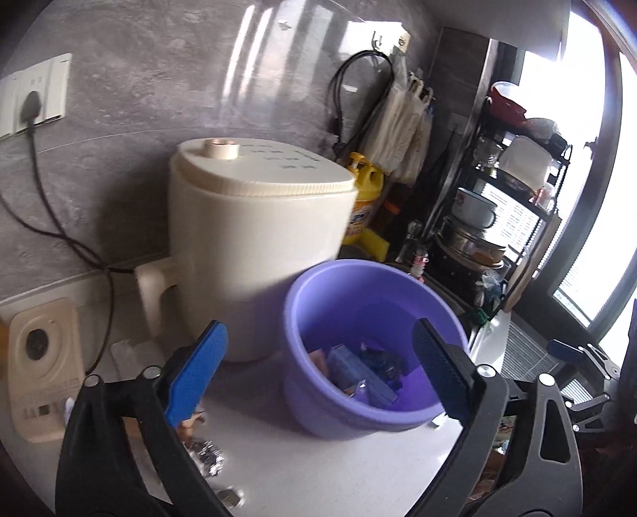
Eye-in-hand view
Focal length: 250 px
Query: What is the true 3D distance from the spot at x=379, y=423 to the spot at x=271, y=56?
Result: Best guess: 477 mm.
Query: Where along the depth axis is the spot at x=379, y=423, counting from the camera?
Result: About 136 mm.
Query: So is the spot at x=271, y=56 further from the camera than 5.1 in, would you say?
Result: Yes
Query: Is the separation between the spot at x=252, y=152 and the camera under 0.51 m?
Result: Yes
